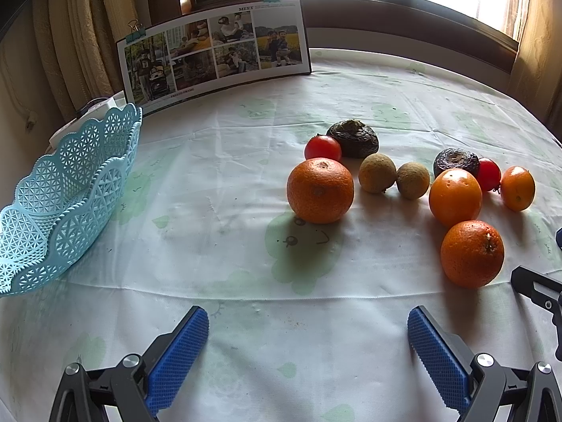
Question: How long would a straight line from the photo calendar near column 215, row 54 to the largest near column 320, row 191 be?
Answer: Close to 31.3 cm.

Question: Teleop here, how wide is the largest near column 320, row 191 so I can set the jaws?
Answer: My estimate is 3.7 cm.

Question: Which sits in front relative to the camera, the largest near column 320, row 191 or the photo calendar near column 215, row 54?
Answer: The nearer one is the largest.

